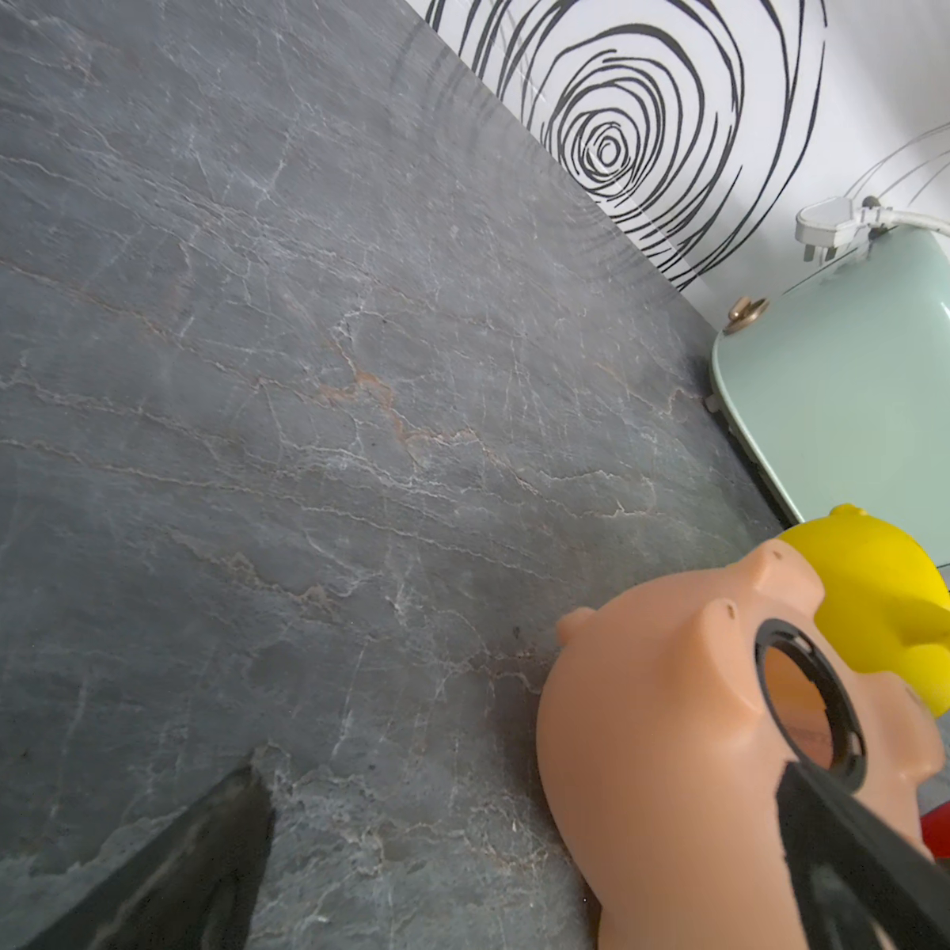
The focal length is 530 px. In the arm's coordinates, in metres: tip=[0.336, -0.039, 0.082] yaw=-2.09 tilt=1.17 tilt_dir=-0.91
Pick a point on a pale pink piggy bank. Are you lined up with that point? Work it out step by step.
Pale pink piggy bank: pixel (702, 687)
Spot straight below the gripper: (329, 796)
Gap right in the image ≈ 0.055 m
Gap up in the image ≈ 0.021 m
Image right, in the arm's axes = (cos(yaw), sin(yaw)) = (cos(-2.09), sin(-2.09)) = (-0.496, -0.868)
Image up, in the arm's axes = (-sin(yaw), cos(yaw)) = (0.868, -0.496)
Move = gap right × image right + gap up × image up = 0.055 × (-0.496, -0.868) + 0.021 × (0.868, -0.496) = (-0.009, -0.058) m
Target = tip + move = (0.336, -0.039) + (-0.009, -0.058) = (0.327, -0.097) m
Distance to move = √((-0.009)² + (-0.058)²) = 0.059 m
Lined up (within 0.02 m)? 0.059 ≥ 0.02, so no
